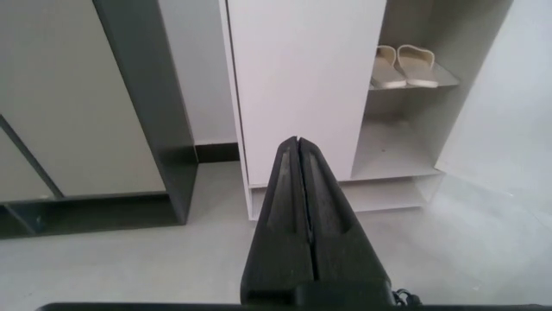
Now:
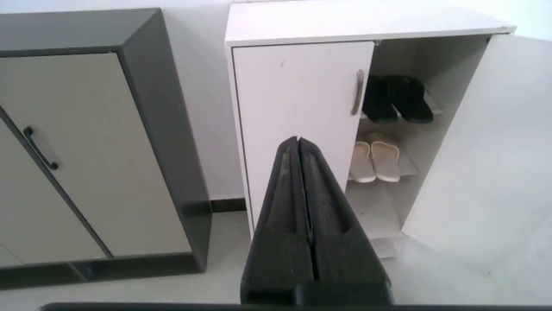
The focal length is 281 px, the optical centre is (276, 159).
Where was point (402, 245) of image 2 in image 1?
[435, 186]
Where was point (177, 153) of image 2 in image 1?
[142, 47]
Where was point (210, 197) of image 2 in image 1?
[196, 142]
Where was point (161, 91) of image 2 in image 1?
out of view
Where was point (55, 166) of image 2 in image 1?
out of view
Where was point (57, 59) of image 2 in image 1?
out of view
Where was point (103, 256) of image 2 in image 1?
[51, 195]
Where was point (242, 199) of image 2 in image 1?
[235, 146]
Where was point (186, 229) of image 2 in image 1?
[156, 155]
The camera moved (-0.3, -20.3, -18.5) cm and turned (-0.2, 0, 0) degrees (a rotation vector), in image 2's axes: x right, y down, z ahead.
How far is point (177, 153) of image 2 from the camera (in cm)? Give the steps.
In image 1: (142, 47)
Lens distortion: small
Without the rotation = (142, 47) rotated by (0.2, 0, 0) degrees = (142, 46)
Disparity in y = 46 - 153 = -107 px
Pixels from centre = 46 - 159 = -113 px
Depth = (focal length × move down - pixels from centre × move ahead) / disparity = (281 × (-20.3) - (-113) × (-18.5)) / (-107) = (-5704.3 - 2090.5) / (-107) = -7794.8 / (-107) = 72.8 cm
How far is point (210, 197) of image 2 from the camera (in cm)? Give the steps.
In image 1: (196, 142)
Lens distortion: small
Without the rotation = (196, 142) rotated by (0.2, 0, 0) degrees = (196, 141)
Disparity in y = 141 - 197 = -56 px
Pixels from centre = 141 - 159 = -18 px
Depth = (focal length × move down - pixels from centre × move ahead) / disparity = (281 × (-20.3) - (-18) × (-18.5)) / (-56) = (-5704.3 - 333) / (-56) = -6037.3 / (-56) = 107.8 cm
